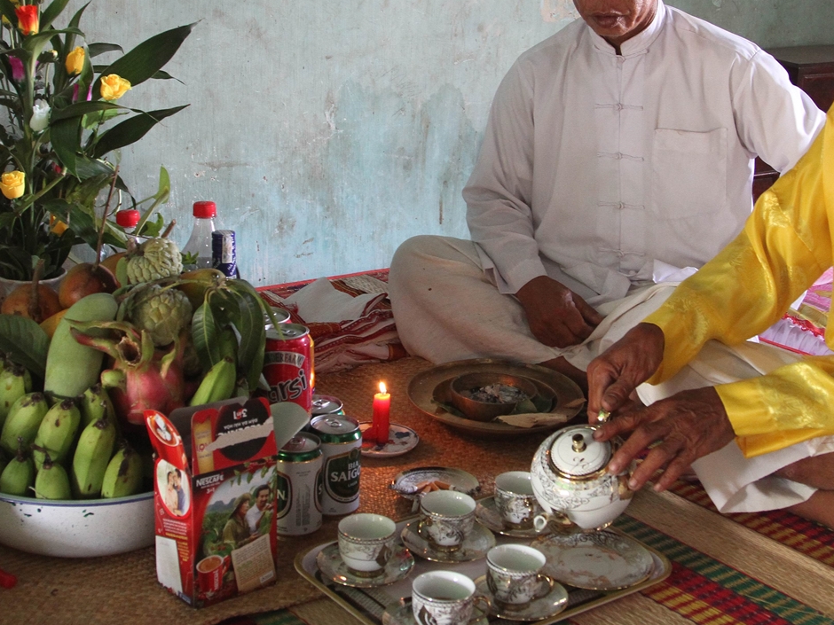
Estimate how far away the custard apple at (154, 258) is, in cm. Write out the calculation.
Edges: (126, 261), (181, 261)
Actual size: about 9.3 cm
Size in the image = 181 - 126 = 55 px
Focal length: about 1150 px
Depth = focal length * actual size / size in the image = 1150 * 9.3 / 55 = 194.5 cm
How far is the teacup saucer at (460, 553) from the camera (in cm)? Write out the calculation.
Edges: (402, 541), (496, 541)
Actual size: about 14.6 cm
Size in the image = 496 - 402 = 94 px
Depth = focal length * actual size / size in the image = 1150 * 14.6 / 94 = 178.6 cm
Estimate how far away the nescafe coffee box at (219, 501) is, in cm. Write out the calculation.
Edges: (210, 403), (225, 598)
Actual size: about 27.4 cm
Size in the image = sqrt((225 - 210)^2 + (598 - 403)^2) = 196 px
Depth = focal length * actual size / size in the image = 1150 * 27.4 / 196 = 160.8 cm
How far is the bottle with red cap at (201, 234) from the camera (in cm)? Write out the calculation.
Edges: (206, 200), (198, 267)
Actual size: about 16.9 cm
Size in the image = sqrt((206 - 198)^2 + (267 - 200)^2) = 67 px
Depth = focal length * actual size / size in the image = 1150 * 16.9 / 67 = 290.1 cm
